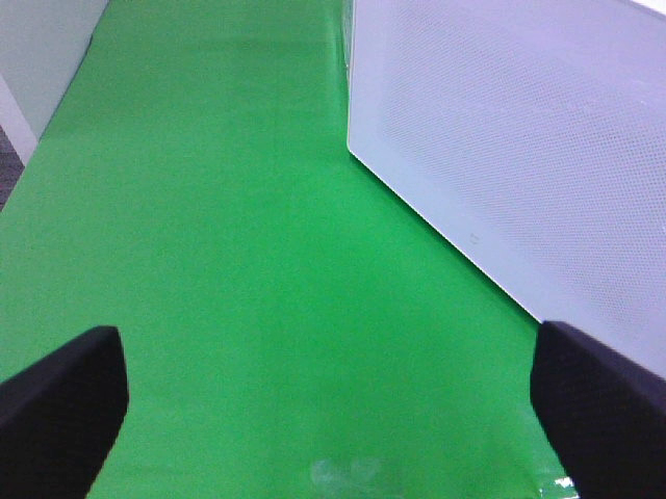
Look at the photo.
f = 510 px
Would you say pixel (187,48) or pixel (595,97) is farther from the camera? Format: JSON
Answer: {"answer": "pixel (187,48)"}
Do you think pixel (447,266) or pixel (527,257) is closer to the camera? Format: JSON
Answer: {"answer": "pixel (527,257)"}
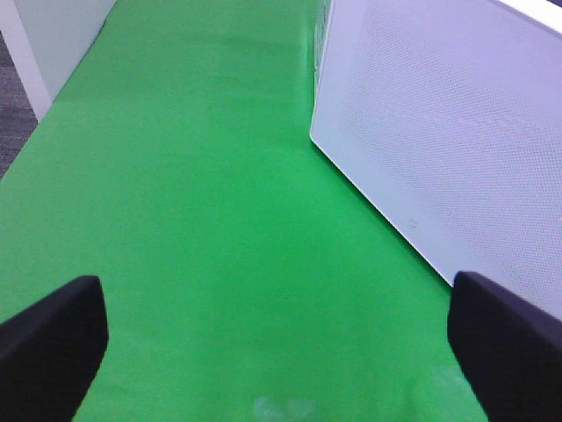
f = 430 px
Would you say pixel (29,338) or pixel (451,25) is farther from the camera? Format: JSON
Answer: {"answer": "pixel (451,25)"}
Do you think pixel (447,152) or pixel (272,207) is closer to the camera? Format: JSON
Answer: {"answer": "pixel (447,152)"}
